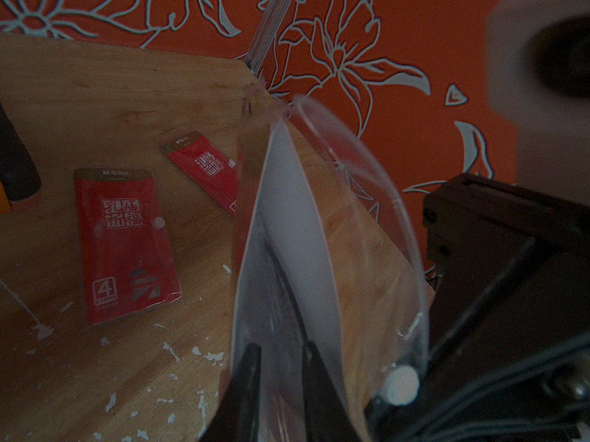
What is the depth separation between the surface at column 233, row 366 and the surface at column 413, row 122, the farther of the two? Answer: 45.7 cm
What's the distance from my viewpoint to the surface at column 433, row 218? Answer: 13.1 cm
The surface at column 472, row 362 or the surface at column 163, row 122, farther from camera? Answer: the surface at column 163, row 122
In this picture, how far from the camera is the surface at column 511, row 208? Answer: 10.6 cm
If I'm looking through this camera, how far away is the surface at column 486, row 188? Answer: 12.1 cm
